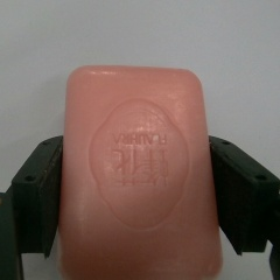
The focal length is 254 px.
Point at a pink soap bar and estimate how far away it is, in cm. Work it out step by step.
Position in the image: (139, 175)
Edge pixels: (62, 173), (210, 173)
Apparent size = 210 − 62 = 148 px
Physical size ≈ 4.8 cm
Depth = focal length × physical size / apparent size = 254 × 4.8 / 148 = 8.2 cm
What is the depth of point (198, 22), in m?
0.142
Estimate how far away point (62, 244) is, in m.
0.076
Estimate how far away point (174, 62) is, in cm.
13.3
